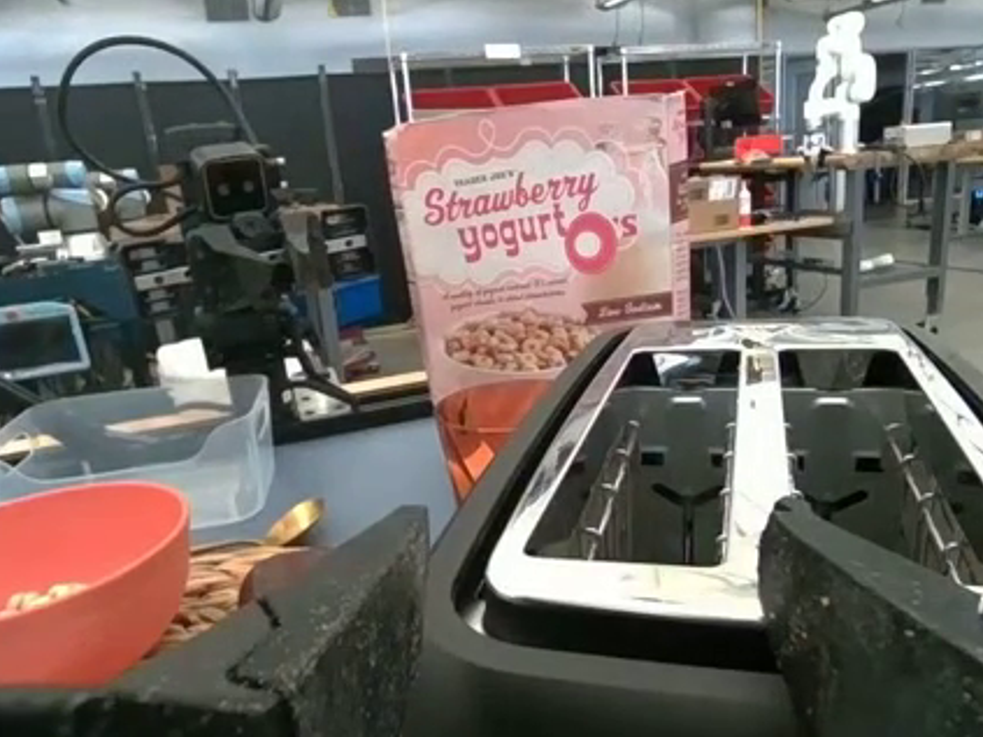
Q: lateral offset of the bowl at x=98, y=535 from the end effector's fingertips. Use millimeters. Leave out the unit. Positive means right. -250
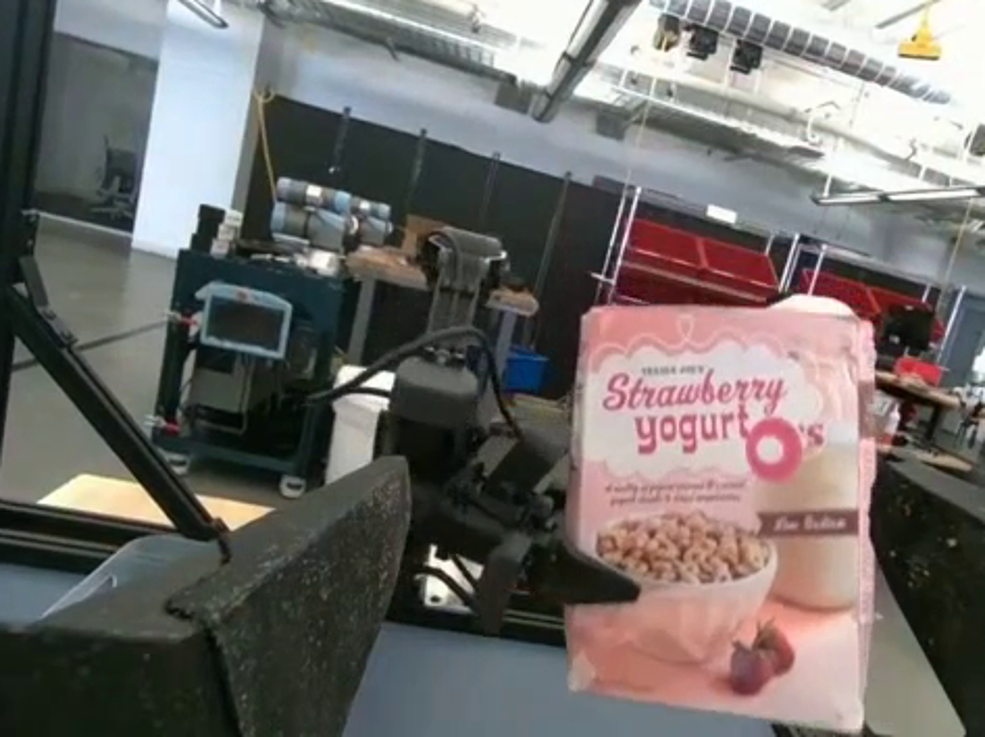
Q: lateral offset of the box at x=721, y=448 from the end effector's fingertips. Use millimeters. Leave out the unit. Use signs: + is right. +83
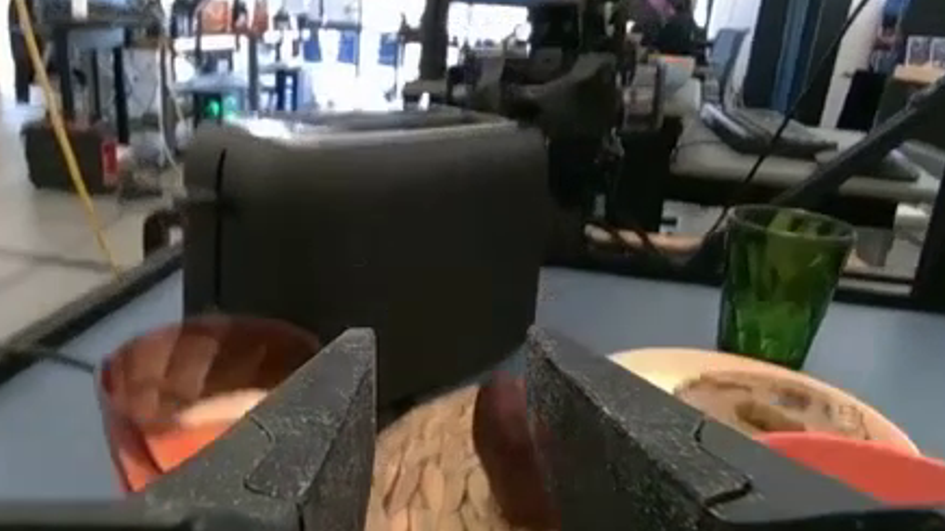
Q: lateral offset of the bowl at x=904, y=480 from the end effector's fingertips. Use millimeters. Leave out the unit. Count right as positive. +196
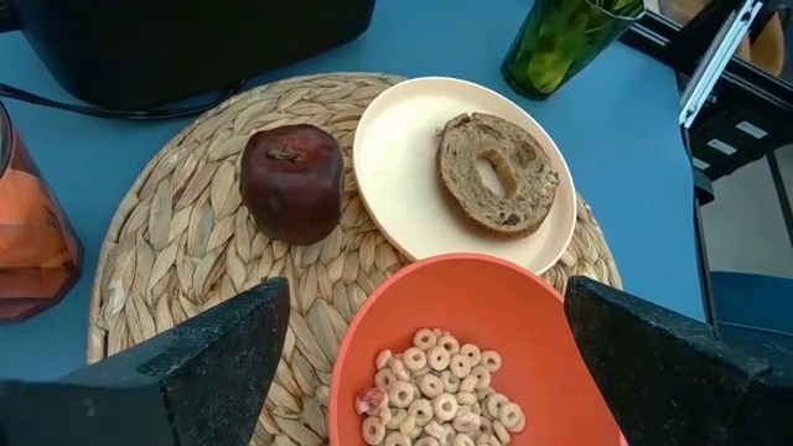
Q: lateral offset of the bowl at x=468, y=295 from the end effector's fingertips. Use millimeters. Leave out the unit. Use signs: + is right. +30
